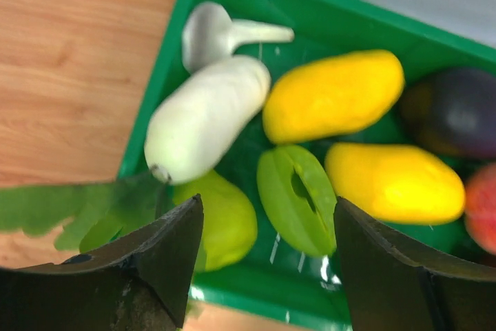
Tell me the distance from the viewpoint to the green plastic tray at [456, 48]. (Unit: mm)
228 mm.
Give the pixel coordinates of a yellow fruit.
[332, 96]
